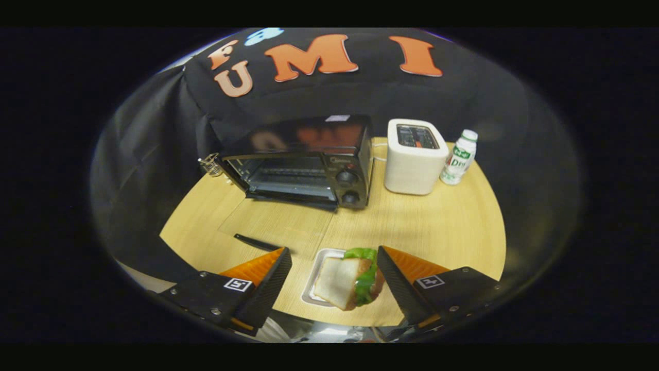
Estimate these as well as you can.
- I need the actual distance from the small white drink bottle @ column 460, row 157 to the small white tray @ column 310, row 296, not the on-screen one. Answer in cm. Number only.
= 45.1
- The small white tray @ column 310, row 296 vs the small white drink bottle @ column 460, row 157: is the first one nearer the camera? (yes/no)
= yes
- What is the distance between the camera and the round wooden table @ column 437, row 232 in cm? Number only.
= 28.2
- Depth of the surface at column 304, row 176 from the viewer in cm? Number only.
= 41.7
